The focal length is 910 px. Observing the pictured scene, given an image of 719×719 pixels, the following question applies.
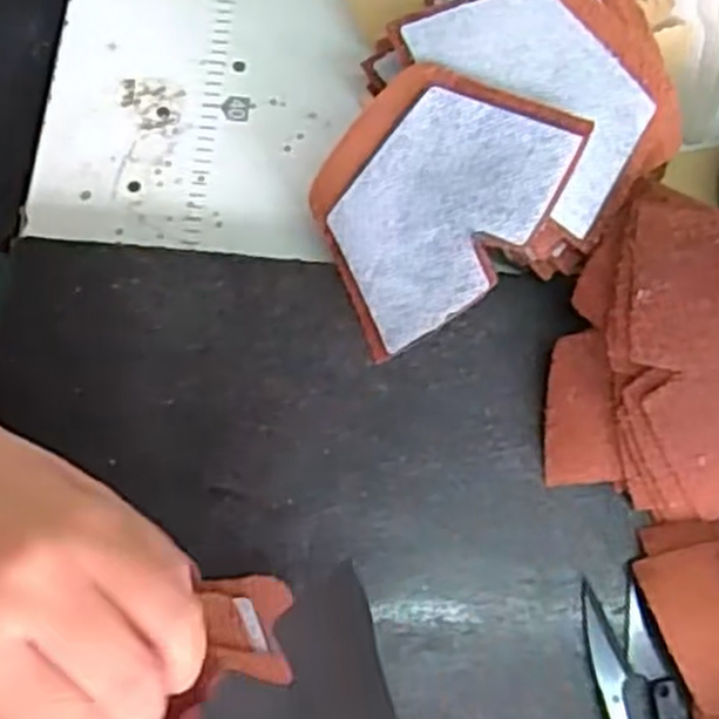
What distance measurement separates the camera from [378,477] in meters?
0.332

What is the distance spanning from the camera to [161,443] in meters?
0.333

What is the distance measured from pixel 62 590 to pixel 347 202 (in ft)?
0.538

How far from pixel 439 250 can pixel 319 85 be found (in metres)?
0.105

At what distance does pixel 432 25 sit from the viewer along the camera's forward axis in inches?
12.74

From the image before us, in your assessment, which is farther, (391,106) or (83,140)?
(83,140)

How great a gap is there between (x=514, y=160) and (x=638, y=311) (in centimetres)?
6.8

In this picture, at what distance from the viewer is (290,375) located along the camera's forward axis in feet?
1.109

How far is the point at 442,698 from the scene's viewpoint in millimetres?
321

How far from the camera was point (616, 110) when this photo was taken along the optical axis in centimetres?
31.9

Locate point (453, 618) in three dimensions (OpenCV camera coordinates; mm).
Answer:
(33, 89, 325)

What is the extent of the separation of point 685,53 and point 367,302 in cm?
16.8

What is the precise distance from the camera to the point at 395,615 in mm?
324

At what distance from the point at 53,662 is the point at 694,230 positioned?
9.20 inches

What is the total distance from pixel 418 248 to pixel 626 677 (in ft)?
0.542

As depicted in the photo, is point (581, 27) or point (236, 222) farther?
point (236, 222)

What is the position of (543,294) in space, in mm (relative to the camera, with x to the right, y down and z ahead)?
(72, -25, 350)

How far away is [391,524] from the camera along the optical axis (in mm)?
330

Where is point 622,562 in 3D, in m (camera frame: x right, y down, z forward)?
(0.094, 0.071, 0.329)

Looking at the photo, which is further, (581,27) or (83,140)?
(83,140)

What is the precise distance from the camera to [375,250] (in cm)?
33.3
